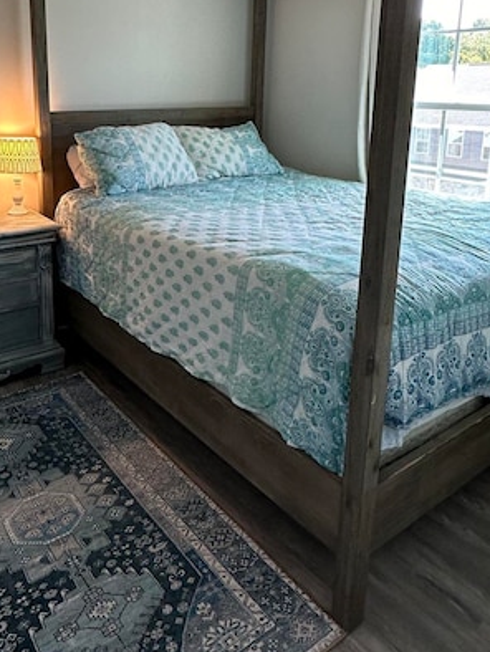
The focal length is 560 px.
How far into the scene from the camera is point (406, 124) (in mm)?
1280

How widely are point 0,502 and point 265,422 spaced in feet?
3.25

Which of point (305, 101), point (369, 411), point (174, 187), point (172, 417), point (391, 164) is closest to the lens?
point (391, 164)

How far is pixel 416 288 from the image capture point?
1.73m

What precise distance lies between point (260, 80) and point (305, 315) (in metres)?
2.79

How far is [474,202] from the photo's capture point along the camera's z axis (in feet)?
9.35

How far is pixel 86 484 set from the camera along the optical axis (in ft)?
7.15

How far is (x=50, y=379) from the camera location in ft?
9.37

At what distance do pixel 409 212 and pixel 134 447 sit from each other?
5.18 feet

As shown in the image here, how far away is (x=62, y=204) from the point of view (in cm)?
288

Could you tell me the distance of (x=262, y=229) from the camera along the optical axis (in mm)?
2307

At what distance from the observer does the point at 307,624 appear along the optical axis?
1776 mm

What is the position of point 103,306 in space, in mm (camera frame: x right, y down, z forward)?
(-677, -111, 2610)

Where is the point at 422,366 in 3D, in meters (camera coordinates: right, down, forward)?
(0.49, 0.08, 1.73)

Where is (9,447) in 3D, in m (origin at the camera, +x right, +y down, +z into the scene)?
(-0.98, 0.47, 2.34)

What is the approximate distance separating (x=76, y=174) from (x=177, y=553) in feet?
6.66

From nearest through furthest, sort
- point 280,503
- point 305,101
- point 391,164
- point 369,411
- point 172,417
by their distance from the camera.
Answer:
point 391,164, point 369,411, point 280,503, point 172,417, point 305,101

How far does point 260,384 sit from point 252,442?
223mm

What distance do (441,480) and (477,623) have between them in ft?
1.16

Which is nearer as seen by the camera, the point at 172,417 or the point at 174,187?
the point at 172,417

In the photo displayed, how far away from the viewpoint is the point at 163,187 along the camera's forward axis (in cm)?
306

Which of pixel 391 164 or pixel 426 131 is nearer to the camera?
pixel 391 164

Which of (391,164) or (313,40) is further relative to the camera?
(313,40)
